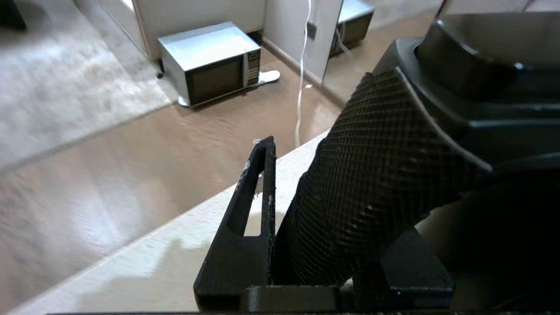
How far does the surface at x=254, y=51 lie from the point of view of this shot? ~169.3 centimeters.
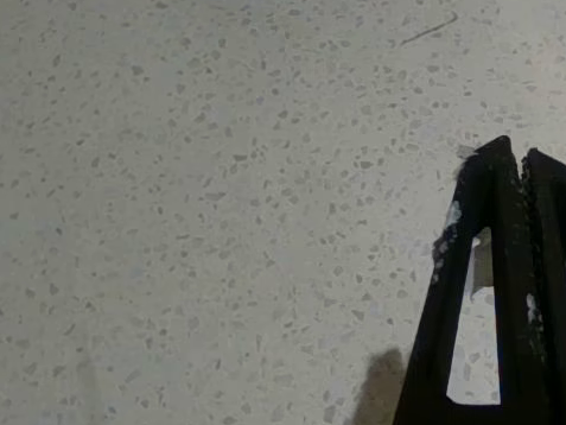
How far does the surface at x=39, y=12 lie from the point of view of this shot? ~35.1 centimeters.
